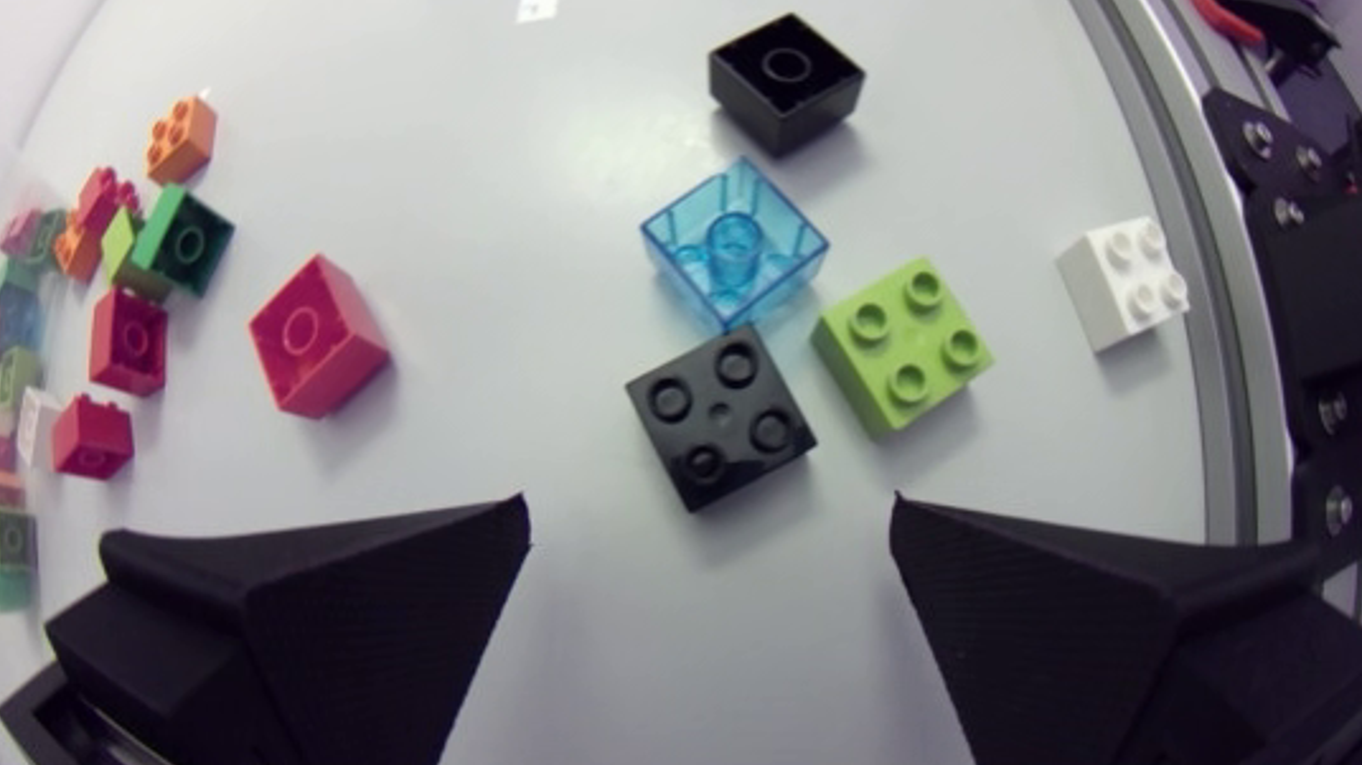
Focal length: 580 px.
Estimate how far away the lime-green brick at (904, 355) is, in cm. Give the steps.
Physical size ~ 3.0 cm
Opposite edges: (863, 290), (935, 403)
Apparent size = sqrt((935 - 863)**2 + (403 - 290)**2) = 134 px
Distance = focal length * physical size / apparent size = 580 * 3.0 / 134 = 13.0 cm
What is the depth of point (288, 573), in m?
0.043
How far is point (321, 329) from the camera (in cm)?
12.8
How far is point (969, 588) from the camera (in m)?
0.076
